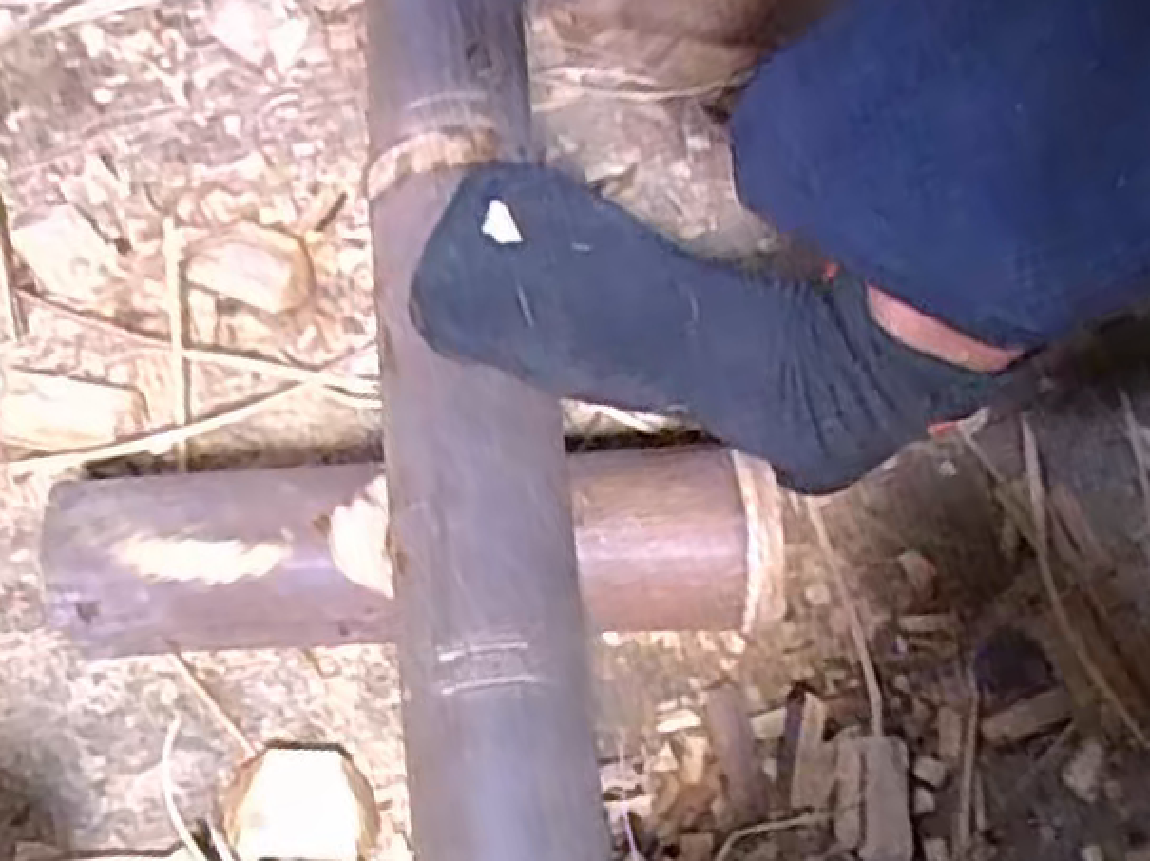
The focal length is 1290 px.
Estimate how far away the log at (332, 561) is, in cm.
56.2
